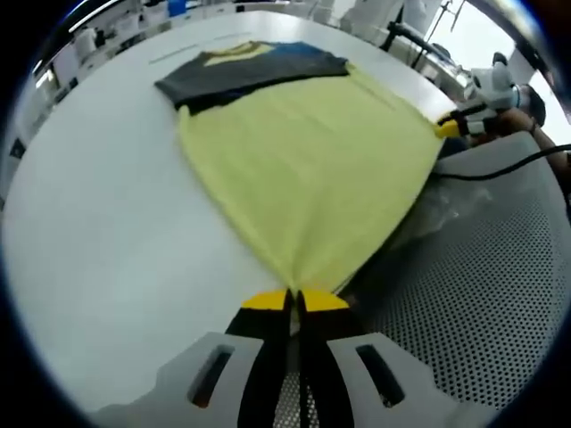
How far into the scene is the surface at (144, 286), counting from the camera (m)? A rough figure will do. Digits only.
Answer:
0.11
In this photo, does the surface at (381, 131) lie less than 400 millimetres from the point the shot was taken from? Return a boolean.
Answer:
True
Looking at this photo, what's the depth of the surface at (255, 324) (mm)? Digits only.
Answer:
75
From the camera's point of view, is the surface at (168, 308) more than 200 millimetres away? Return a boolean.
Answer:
False
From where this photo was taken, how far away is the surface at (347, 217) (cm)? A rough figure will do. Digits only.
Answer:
16
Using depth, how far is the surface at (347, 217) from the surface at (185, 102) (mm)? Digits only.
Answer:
228
